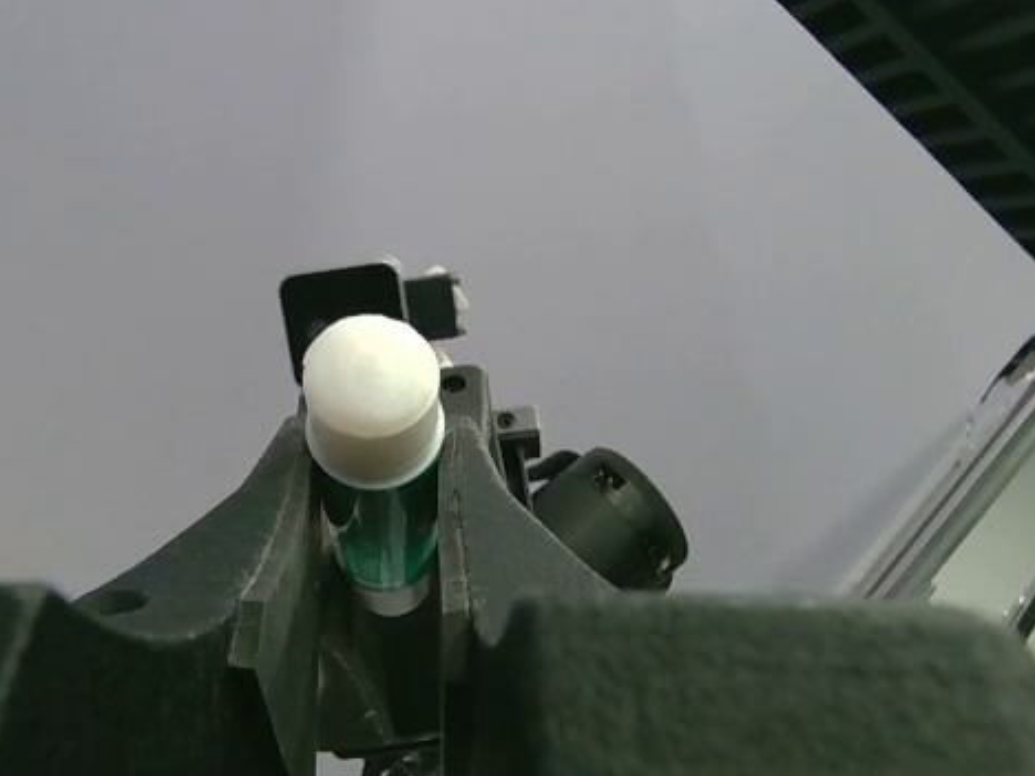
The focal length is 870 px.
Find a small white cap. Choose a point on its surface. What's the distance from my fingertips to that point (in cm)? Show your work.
Where the fingertips would meet: pixel (386, 437), depth ≈ 14.9 cm
Small white cap: pixel (370, 370), depth ≈ 11.1 cm
Ahead = object depth − fingertip depth = 11.1 − 14.9 = -3.8 cm
Right of the fingertips ≈ 0.0 cm
Down from the fingertips ≈ -1.3 cm
Total distance = √(ahead² + right² + down²) = √((-3.8)² + 0.0² + (-1.3)²) = 4.0 cm
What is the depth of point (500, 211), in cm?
75.5
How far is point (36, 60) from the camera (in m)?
0.71
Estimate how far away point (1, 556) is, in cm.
74.6
